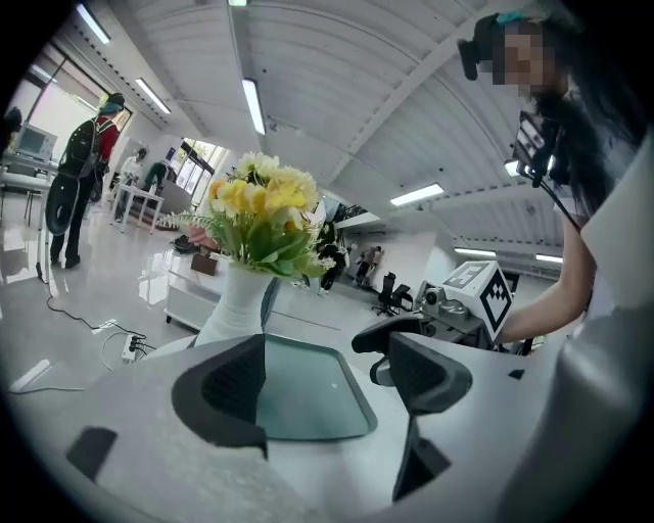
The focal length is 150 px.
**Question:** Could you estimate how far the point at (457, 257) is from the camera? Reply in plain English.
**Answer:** Around 411 centimetres.

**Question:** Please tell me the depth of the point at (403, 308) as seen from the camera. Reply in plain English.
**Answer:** Depth: 390 centimetres.

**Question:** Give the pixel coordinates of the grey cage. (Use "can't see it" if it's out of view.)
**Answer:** can't see it

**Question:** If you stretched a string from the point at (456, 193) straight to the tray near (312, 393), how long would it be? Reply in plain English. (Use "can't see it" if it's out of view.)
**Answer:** Roughly 340 centimetres in a straight line.

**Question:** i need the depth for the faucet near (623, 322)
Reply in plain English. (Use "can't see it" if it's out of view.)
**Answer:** can't see it

